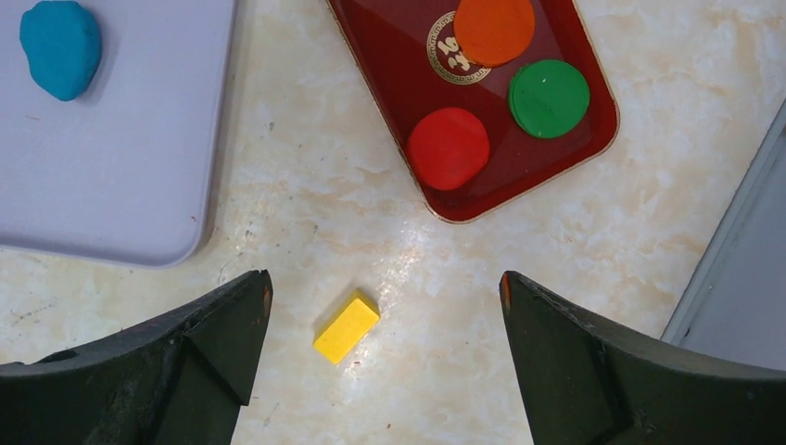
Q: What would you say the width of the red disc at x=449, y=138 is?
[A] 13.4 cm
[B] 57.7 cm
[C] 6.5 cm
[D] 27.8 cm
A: [C]
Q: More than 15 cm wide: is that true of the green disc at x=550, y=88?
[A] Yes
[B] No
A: [B]
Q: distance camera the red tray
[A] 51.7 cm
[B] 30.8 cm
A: [B]
